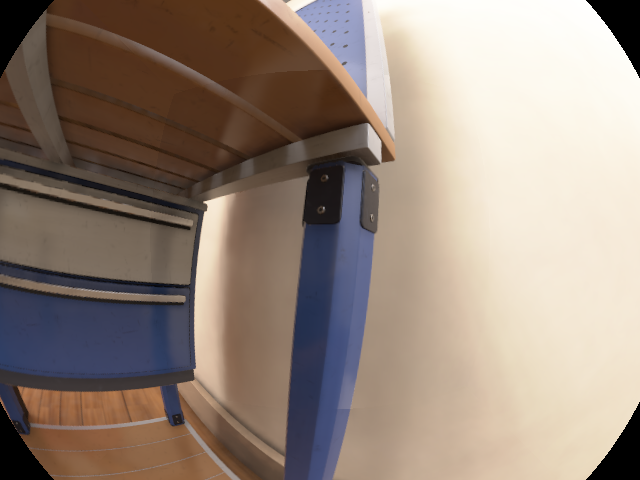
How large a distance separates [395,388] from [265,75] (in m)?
0.410

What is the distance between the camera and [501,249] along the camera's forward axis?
0.225 metres

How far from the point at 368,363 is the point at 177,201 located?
405 mm

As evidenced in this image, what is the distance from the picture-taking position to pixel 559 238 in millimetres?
168

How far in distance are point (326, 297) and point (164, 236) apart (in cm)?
27.9

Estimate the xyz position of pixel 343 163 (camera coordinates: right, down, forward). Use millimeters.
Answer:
(17, -55, 149)

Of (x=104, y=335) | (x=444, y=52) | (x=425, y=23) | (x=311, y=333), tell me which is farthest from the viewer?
(x=425, y=23)

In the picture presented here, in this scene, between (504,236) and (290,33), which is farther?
(504,236)

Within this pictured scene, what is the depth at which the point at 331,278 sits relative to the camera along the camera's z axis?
0.141m

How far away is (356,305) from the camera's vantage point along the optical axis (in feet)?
0.476

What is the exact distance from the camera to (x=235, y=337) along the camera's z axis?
0.515 metres

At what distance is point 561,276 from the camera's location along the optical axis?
160mm

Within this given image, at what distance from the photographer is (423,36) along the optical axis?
1.038ft

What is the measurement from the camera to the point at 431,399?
0.782ft

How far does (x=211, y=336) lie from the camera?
1.939 ft

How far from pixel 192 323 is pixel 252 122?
33.2 cm

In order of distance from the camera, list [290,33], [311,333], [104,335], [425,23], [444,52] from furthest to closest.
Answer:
[425,23]
[444,52]
[104,335]
[311,333]
[290,33]

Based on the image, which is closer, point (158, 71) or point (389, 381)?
point (158, 71)

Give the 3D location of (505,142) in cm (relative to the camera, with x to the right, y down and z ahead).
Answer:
(29.3, -15.4, 22.7)

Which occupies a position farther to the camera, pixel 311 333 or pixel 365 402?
pixel 365 402

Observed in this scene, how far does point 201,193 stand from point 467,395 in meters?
0.498

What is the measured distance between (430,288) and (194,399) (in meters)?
0.928

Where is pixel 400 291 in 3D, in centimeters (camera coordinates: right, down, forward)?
(12.1, 7.8, 30.4)
